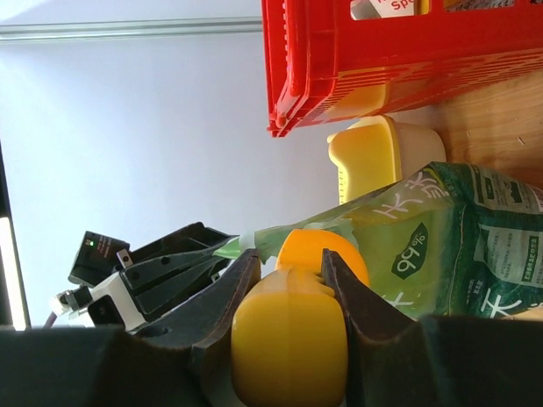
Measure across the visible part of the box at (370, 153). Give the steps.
Real span ≈ 14.9 cm
Endpoints: (336, 167), (432, 129)
Apparent span = √((432 − 336)² + (167 − 129)²) = 103 px
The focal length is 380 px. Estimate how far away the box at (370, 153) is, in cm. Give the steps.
Distance from the camera = focal length × real span / apparent span = 380 × 14.9 / 103 = 55.0 cm
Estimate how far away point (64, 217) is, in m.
1.014
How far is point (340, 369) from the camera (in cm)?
7.9
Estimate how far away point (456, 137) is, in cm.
49.8
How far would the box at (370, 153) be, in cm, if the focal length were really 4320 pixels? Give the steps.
Distance from the camera = focal length × real span / apparent span = 4320 × 14.9 / 103 = 624.9 cm
